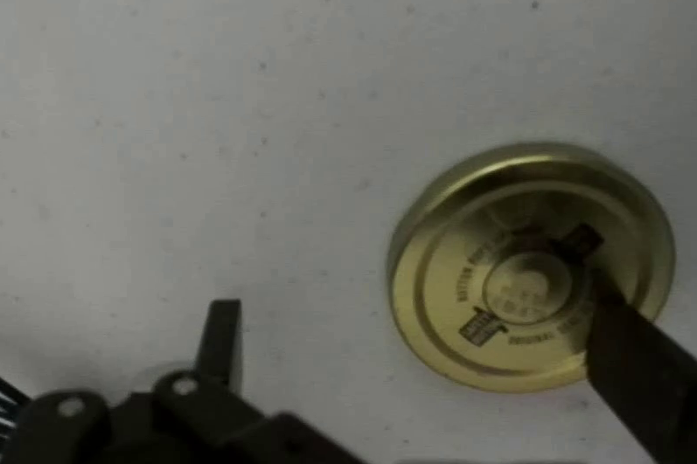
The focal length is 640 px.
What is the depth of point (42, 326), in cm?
17.6
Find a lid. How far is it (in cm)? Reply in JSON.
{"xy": [533, 214], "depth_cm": 14.5}
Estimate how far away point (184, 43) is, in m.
0.14
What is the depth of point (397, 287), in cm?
15.6
